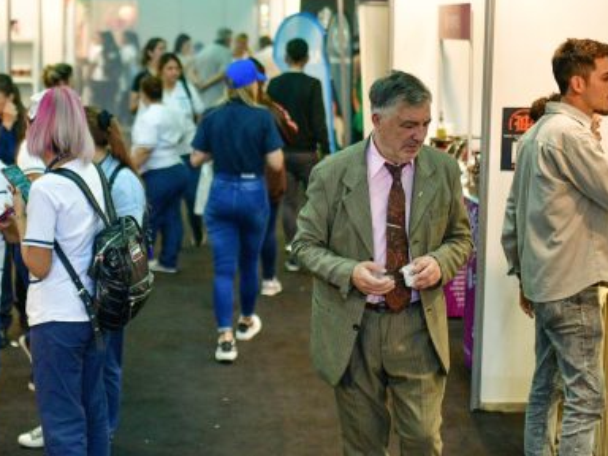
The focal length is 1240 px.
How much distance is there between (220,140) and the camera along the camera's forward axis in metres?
5.98

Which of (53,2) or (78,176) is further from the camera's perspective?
(53,2)

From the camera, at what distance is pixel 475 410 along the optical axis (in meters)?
5.40

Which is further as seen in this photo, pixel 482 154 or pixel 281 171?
pixel 281 171

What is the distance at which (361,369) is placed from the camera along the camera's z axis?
135 inches

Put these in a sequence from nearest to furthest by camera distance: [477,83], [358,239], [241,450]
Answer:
[358,239] < [241,450] < [477,83]

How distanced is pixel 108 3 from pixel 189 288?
10.4m

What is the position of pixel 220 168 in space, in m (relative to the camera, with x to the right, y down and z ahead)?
(-0.40, -0.29, 5.99)

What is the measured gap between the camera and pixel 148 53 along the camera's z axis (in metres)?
11.2

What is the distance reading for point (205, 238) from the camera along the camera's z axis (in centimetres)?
995

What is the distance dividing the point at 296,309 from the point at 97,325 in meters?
3.92

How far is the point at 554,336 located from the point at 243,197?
2.42 meters

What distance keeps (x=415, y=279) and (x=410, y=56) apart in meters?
4.58

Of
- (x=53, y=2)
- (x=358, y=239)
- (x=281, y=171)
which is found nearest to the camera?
(x=358, y=239)

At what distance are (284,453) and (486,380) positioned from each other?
1018 millimetres

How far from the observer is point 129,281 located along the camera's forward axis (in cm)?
352

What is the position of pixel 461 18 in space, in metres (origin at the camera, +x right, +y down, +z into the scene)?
(0.84, -1.13, 6.75)

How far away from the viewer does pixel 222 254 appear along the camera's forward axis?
241 inches

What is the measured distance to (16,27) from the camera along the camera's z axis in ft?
33.8

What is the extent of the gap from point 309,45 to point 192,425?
4467 millimetres

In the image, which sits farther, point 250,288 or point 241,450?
point 250,288

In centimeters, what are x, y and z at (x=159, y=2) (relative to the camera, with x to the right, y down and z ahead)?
(-211, -330, 1790)

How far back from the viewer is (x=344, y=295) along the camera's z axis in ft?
10.8
